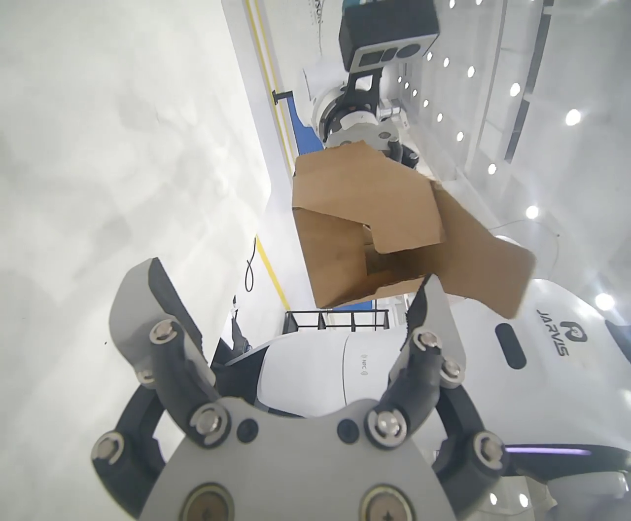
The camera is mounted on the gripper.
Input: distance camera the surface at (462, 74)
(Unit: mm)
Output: 4343 mm
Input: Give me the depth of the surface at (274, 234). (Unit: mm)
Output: 2461 mm
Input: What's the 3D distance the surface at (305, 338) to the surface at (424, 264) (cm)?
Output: 43 cm
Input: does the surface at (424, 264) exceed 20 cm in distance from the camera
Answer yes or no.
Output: no
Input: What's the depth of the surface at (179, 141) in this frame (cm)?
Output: 32 cm
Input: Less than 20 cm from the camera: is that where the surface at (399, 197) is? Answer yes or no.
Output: yes
